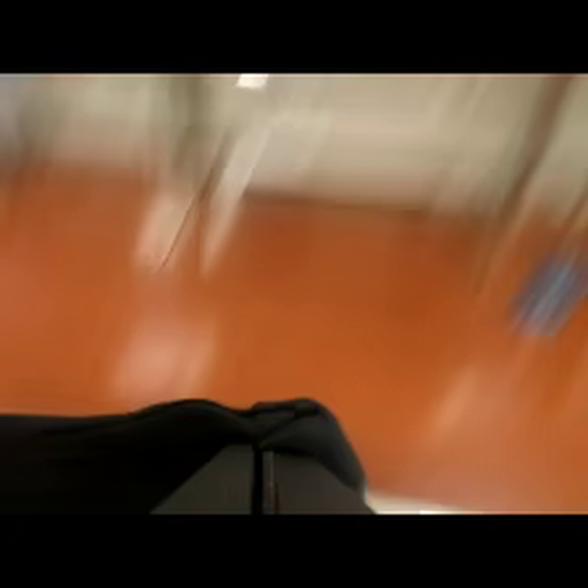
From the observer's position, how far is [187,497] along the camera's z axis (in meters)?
0.139

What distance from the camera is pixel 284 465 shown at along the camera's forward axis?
16.3cm

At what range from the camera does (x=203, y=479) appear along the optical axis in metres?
0.150
